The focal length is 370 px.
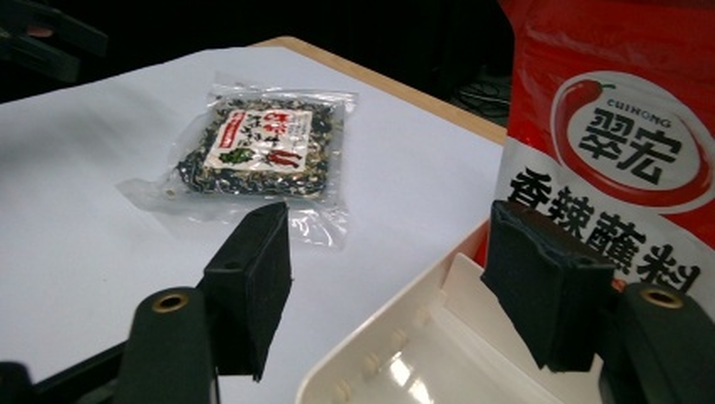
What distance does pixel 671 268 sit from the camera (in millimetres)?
166

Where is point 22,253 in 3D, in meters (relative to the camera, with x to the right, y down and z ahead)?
(-0.274, 0.042, 0.299)

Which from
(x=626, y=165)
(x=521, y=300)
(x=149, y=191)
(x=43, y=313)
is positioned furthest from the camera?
(x=149, y=191)

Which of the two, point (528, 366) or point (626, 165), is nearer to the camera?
point (626, 165)

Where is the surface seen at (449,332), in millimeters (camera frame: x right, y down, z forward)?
(66, 93, 260)

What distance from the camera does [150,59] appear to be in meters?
1.185

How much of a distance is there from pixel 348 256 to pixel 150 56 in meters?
1.209

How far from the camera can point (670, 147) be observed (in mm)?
155

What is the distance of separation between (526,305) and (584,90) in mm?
150

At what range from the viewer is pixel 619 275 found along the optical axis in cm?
19.1

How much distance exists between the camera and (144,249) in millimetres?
307

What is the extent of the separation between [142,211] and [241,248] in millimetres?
315

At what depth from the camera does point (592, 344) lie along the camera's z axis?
2.76 inches

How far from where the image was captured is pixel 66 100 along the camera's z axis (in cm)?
47.5

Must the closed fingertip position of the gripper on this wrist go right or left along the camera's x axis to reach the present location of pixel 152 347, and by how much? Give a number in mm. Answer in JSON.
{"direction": "left", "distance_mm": 39}

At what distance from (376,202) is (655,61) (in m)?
0.242

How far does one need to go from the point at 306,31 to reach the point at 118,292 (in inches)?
60.38

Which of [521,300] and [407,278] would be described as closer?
[521,300]

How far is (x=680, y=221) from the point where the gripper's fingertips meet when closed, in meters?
0.141

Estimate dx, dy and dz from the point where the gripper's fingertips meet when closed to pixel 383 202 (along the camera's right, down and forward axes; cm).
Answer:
(1.7, -0.6, 24.8)

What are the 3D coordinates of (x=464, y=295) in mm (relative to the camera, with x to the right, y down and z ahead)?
(74, 64, 251)

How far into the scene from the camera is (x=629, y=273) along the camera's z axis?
0.186 meters

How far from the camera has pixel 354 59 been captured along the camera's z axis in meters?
1.654

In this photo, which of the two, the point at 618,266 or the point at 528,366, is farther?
the point at 528,366

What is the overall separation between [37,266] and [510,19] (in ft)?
1.261

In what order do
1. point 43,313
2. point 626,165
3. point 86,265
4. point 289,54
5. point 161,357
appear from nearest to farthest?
point 161,357 < point 626,165 < point 43,313 < point 86,265 < point 289,54

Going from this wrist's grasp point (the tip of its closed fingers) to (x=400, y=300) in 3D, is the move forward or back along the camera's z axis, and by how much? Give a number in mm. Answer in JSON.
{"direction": "forward", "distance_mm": 111}
